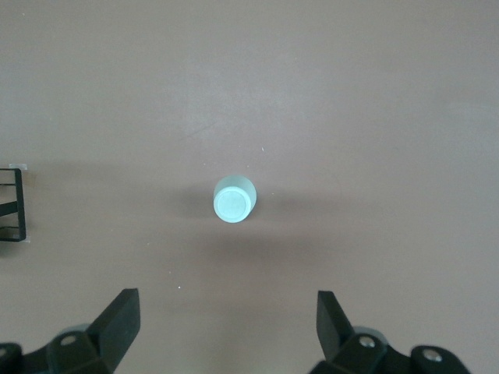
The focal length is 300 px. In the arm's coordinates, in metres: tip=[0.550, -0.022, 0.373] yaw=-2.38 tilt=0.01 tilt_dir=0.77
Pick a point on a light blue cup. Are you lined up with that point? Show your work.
Light blue cup: pixel (235, 196)
Spot straight below the gripper: (243, 205)
Offset right in the picture ≈ -0.012 m
Offset up in the picture ≈ 0.013 m
Picture right, in the arm's axes = (cos(yaw), sin(yaw)) = (cos(-2.38), sin(-2.38)) = (-0.724, -0.690)
Picture up, in the arm's axes = (-sin(yaw), cos(yaw)) = (0.690, -0.724)
Move = offset right * picture right + offset up * picture up = -0.012 * (-0.724, -0.690) + 0.013 * (0.690, -0.724) = (0.018, -0.001) m
New position = tip + move = (0.550, -0.022) + (0.018, -0.001) = (0.568, -0.023) m
Length of the move = sqrt(0.018^2 + (-0.001)^2) = 0.018 m
Lined up (within 0.02 m)? 0.018 < 0.02, so yes
